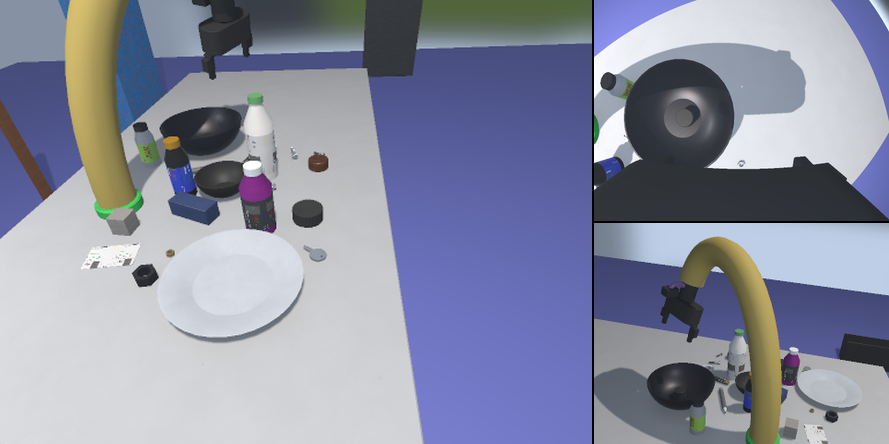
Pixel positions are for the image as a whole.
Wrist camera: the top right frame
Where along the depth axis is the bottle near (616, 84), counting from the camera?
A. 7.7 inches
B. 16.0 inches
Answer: A.
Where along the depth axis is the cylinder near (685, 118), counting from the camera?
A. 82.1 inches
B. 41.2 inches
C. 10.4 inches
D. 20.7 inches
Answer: C.
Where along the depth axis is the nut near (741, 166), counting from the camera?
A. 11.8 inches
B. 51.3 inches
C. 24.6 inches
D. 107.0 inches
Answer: A.
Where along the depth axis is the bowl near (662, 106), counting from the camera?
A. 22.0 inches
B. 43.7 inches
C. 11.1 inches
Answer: C.
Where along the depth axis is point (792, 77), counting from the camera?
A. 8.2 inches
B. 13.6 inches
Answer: B.
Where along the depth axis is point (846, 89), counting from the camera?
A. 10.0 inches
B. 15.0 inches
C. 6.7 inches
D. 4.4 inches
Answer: B.
